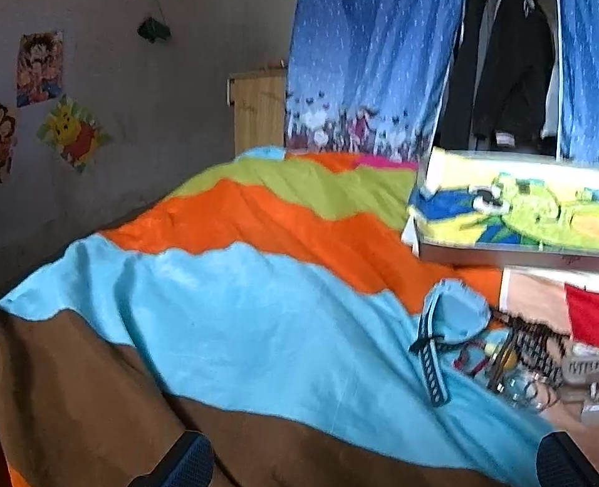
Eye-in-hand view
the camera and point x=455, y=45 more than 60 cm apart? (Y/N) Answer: Y.
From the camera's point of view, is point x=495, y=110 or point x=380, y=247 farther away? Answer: Point x=495, y=110.
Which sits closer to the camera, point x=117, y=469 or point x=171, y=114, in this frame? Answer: Point x=117, y=469.
